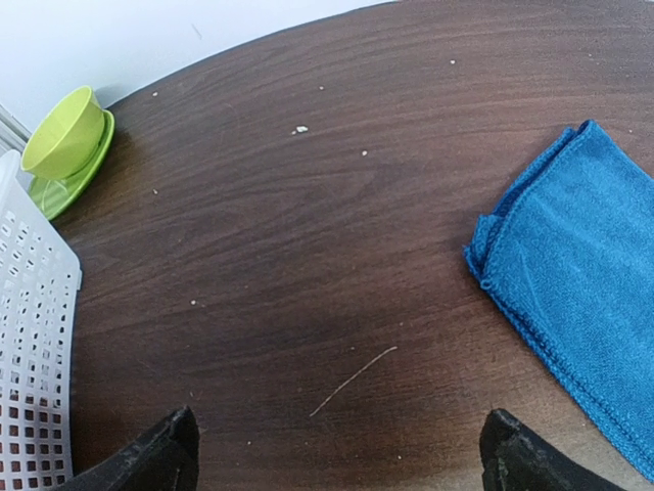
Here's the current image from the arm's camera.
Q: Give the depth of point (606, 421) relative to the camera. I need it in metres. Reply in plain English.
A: About 0.122 metres from the camera.
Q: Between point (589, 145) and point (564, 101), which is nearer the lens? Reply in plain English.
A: It looks like point (589, 145) is nearer.
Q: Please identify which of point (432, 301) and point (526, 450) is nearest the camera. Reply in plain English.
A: Point (526, 450) is in front.
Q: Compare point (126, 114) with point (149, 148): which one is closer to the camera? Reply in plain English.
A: Point (149, 148) is nearer the lens.
